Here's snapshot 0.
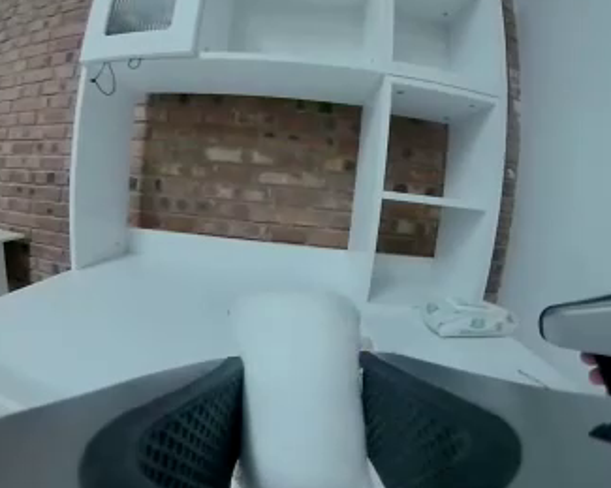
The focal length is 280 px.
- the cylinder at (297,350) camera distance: 8.2 cm.
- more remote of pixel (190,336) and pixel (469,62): Pixel (469,62).
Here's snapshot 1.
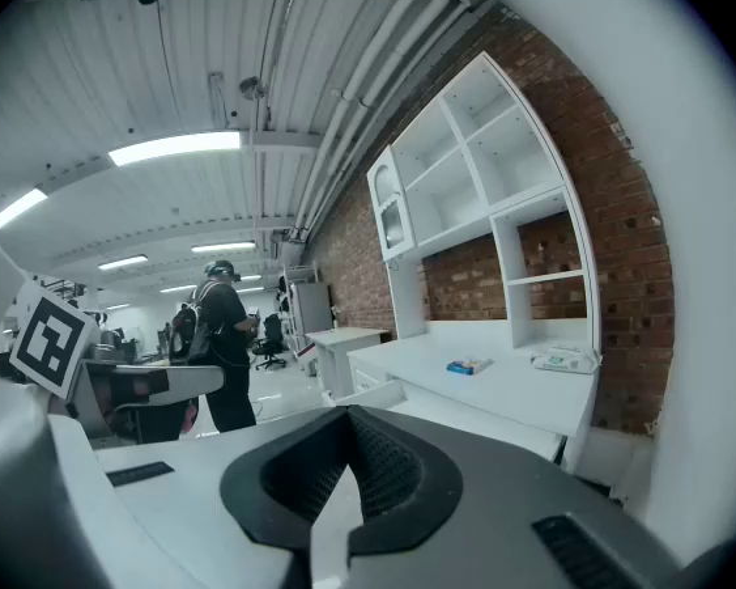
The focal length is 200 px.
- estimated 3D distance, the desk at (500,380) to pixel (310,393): 235.0 cm.
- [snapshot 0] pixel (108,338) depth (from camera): 35.3 cm.
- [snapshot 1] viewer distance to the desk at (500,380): 44.5 cm.
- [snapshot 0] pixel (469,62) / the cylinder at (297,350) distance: 86.6 cm.
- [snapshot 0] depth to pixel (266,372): 8.2 cm.
